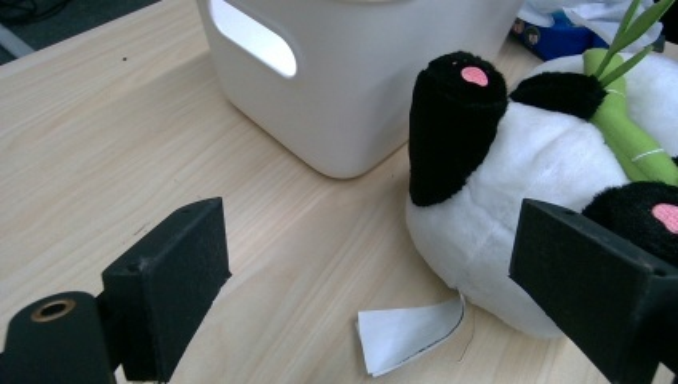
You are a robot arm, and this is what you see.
range to point 360,352 = 0.206 metres.
more distant of point 130,152 / point 303,322 = Point 130,152.
depth order point 79,21 vs point 560,103 - farther = Point 79,21.
farther one between point 339,18 and point 358,290 = Point 358,290.
direct distance point 360,352–point 339,18 = 0.183 metres.
